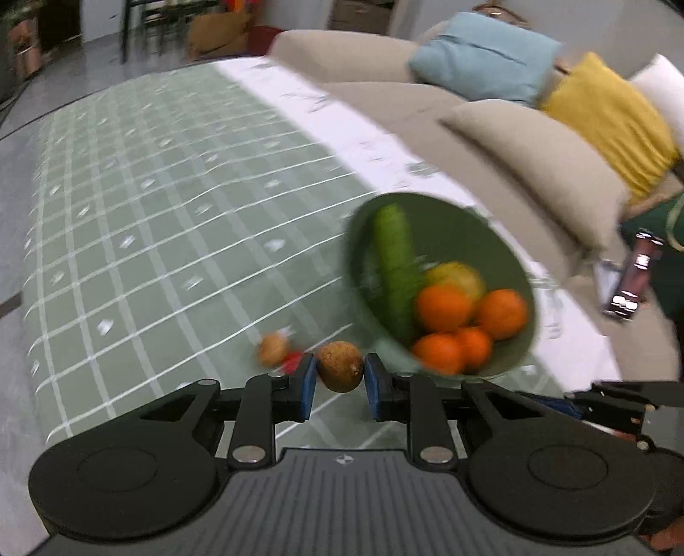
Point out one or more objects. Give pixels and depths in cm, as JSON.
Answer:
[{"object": "green bowl", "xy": [364, 274], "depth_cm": 32.2}, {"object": "brown fruit", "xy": [340, 371], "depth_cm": 13.9}]

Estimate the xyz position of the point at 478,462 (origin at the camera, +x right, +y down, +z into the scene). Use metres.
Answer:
(0.028, 0.036, 0.054)

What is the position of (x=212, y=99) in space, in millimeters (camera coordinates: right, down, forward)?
(-262, -373, 521)

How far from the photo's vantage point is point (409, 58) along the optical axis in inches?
34.09

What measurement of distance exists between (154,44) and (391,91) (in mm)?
2927

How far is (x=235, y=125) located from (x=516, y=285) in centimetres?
48.2

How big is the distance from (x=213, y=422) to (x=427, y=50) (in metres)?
1.158

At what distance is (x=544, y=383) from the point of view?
0.304 metres

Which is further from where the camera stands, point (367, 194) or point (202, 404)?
point (367, 194)

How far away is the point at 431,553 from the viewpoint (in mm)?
35

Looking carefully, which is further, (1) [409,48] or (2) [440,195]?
(1) [409,48]

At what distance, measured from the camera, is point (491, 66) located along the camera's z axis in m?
0.742

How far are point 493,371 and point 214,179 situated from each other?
38.3 cm

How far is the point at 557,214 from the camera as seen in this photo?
0.492 metres

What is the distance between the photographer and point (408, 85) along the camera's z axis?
77.9 centimetres

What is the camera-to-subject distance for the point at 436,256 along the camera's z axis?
0.351 m

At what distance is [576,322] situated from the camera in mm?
373

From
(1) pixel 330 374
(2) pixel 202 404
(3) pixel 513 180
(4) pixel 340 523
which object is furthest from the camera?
(3) pixel 513 180
